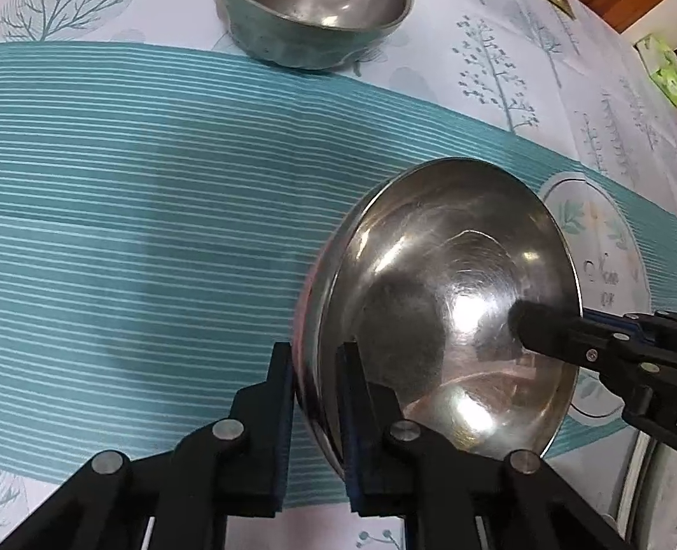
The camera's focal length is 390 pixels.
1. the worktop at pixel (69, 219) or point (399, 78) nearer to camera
the worktop at pixel (69, 219)
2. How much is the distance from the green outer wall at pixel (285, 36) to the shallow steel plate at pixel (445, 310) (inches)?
roughly 5.5 inches
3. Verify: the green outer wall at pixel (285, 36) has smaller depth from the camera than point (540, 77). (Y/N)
Y
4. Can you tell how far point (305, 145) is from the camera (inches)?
roughly 7.7 inches
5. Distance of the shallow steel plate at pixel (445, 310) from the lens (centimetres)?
roughly 15.3 centimetres
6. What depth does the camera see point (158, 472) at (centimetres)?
roughly 6.8 centimetres
